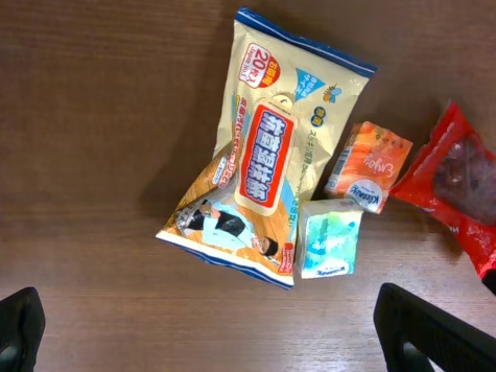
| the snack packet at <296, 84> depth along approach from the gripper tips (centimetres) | 24 |
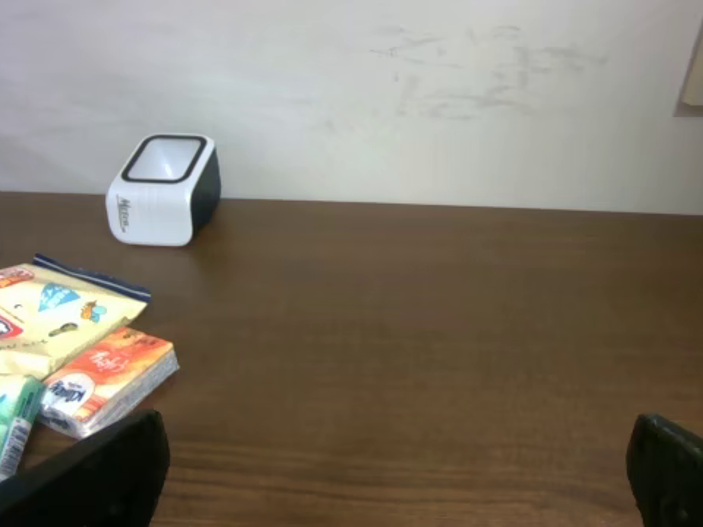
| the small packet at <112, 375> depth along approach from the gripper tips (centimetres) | 17 |
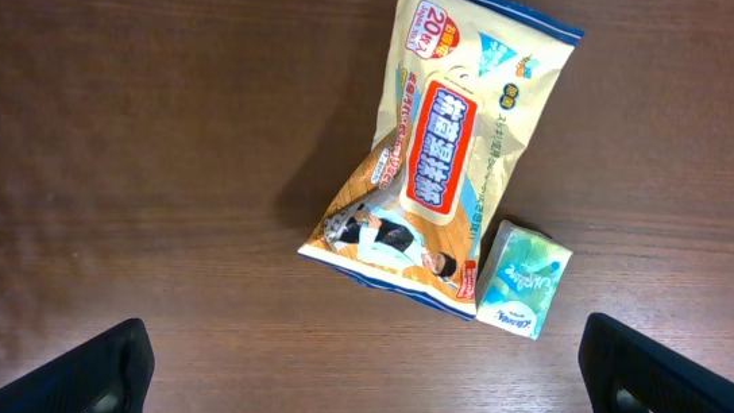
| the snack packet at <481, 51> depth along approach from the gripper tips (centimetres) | 24 |
